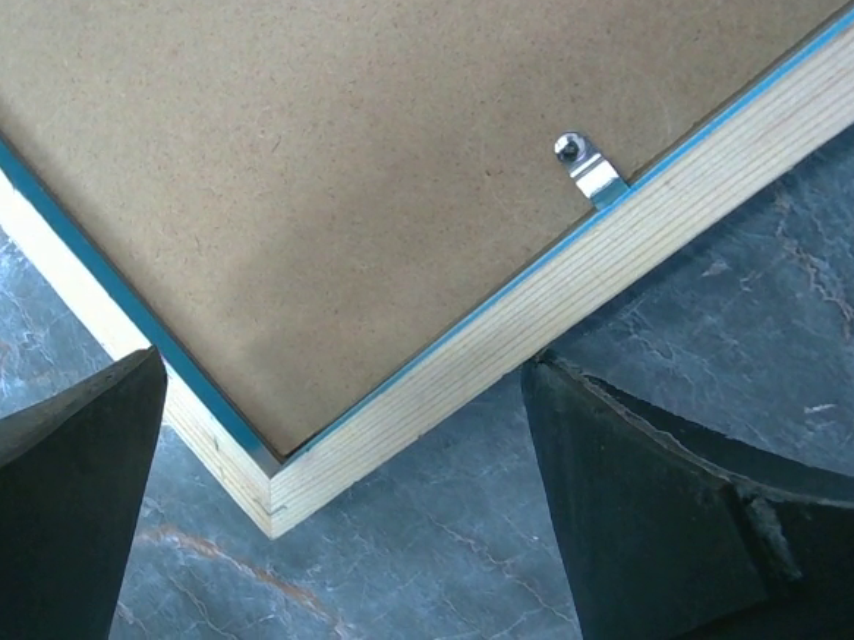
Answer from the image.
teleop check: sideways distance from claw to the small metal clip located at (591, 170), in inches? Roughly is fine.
Close to 2 inches to the right.
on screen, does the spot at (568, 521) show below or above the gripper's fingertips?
In the 2D image, the spot at (568, 521) is below the gripper's fingertips.
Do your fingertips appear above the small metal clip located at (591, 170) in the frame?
No.
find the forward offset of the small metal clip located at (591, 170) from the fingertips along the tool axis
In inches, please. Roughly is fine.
1 inch along the approach axis.
